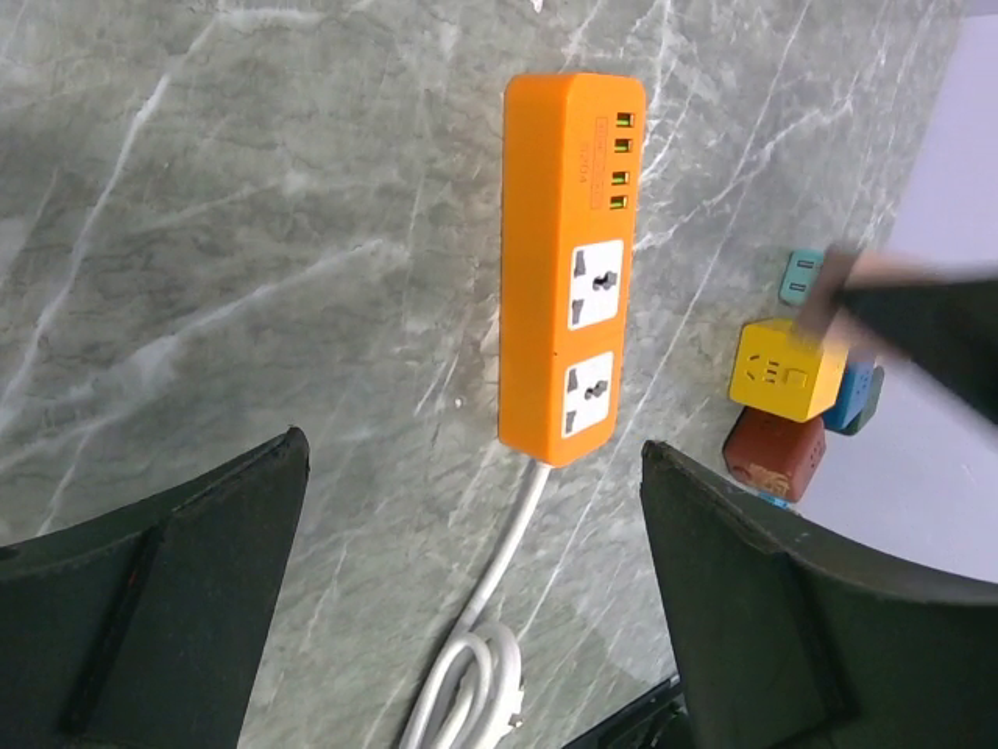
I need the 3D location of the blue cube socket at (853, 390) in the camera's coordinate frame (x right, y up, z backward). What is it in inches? [11.4, -0.4, -19.3]
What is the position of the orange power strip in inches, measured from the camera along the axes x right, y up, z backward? [1.1, 3.4, -8.6]
